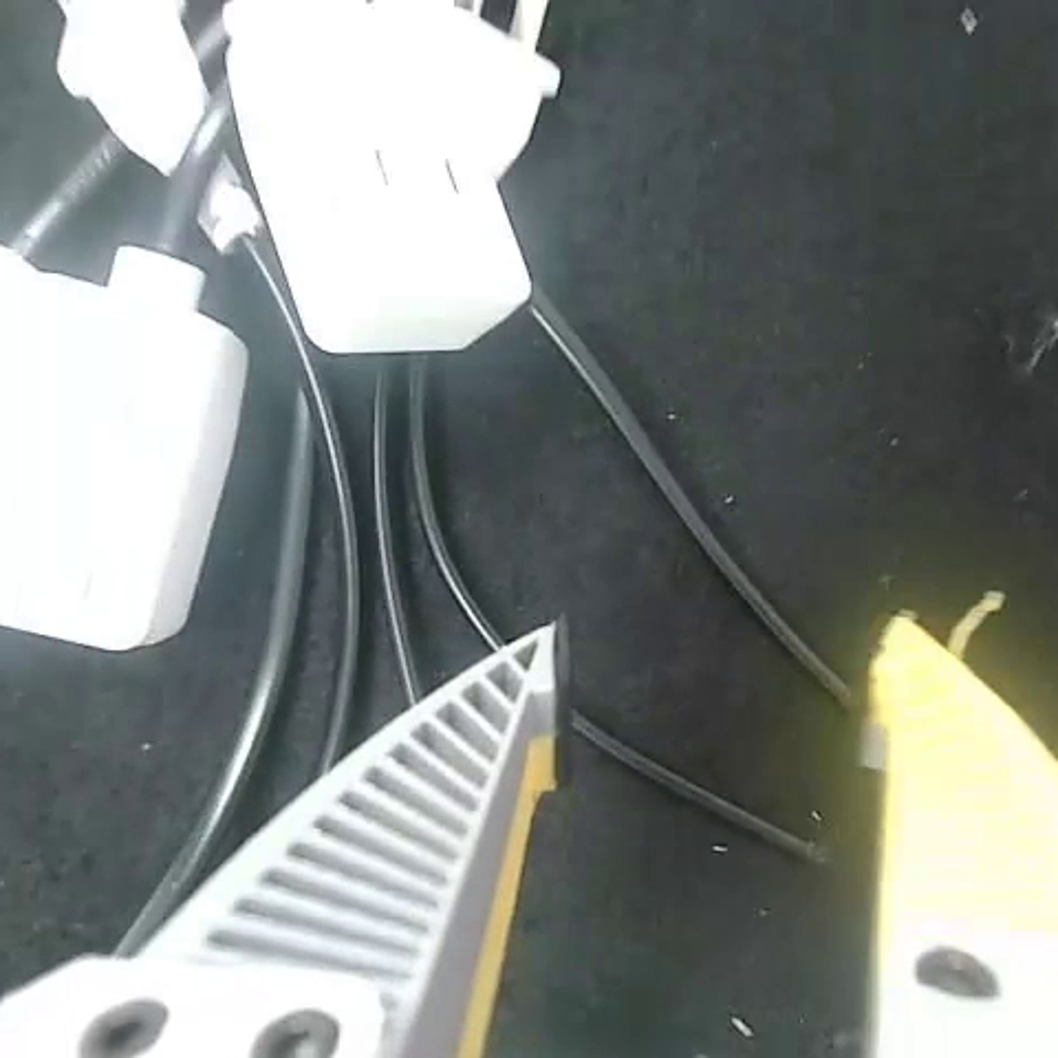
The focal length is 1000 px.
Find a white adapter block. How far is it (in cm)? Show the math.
Position in the image: (115, 384)
Endpoints: (116, 256), (116, 649)
Span in the image = 649 − 256 = 393 px
Physical span ≈ 5.8 cm
Depth = focal length × physical span ÷ span in the image = 1000 × 5.8 ÷ 393 = 14.8 cm
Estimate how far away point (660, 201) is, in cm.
18.6
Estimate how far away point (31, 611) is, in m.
0.140
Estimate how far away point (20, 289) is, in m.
0.146
